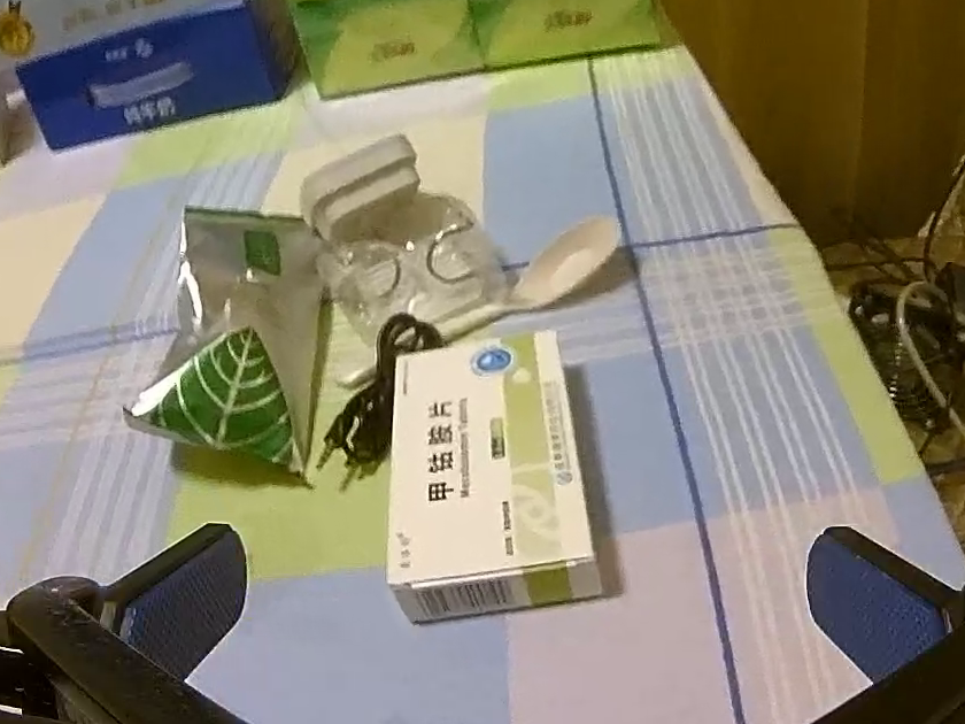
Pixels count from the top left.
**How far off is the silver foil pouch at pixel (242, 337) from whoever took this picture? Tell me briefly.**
37.5 cm from the camera.

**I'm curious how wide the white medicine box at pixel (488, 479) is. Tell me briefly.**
Approximately 7.2 cm.

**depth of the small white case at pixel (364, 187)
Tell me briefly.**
44.1 cm, roughly.

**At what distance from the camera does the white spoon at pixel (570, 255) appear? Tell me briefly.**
About 42.9 cm from the camera.

